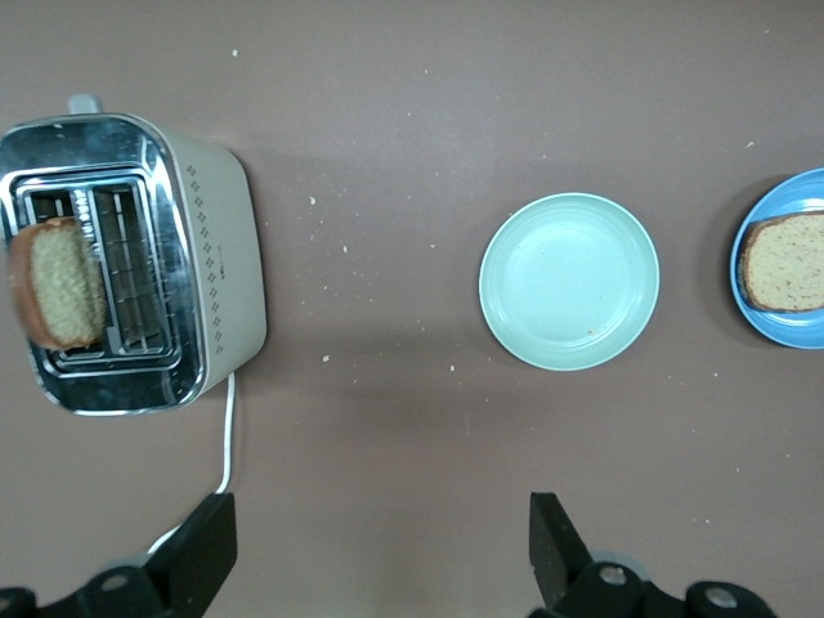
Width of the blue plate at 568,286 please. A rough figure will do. Close to 20 cm.
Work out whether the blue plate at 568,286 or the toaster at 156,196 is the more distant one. The blue plate is further.
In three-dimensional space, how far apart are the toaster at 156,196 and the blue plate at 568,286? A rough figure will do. My estimate is 42 cm.
